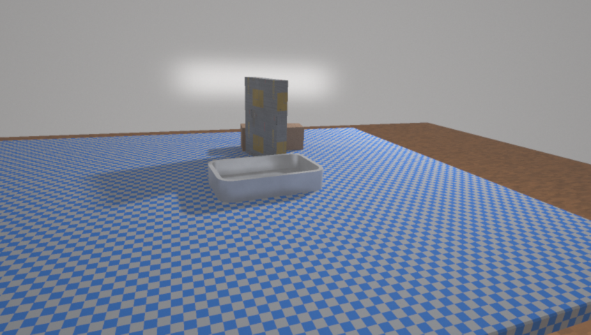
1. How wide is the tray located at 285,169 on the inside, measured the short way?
about 0.13 meters
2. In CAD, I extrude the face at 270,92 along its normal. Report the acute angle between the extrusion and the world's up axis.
about 90 degrees
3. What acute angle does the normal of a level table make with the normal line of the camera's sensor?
about 72 degrees
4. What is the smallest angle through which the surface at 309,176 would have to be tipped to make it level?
about 89 degrees
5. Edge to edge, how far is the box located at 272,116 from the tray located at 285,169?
about 0.04 meters
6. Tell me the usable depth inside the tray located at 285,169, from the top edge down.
about 0.04 meters
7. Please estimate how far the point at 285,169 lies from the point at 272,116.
about 0.14 meters
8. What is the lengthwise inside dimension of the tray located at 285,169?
about 0.21 meters
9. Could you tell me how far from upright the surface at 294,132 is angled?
about 0 degrees
